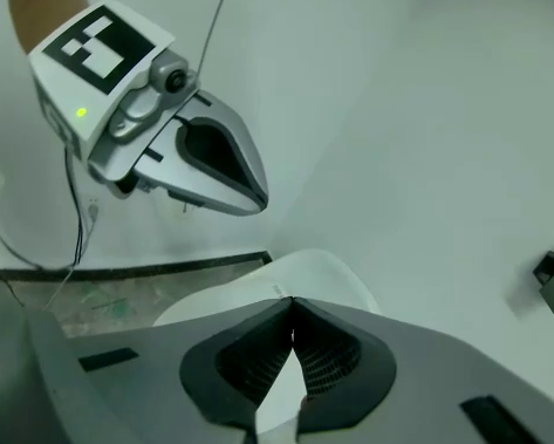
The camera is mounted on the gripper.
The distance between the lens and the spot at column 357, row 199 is 735 millimeters.
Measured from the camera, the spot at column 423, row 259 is 532 millimeters away.
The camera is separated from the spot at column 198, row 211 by 721 millimeters.
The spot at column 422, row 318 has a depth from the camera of 516 millimeters.
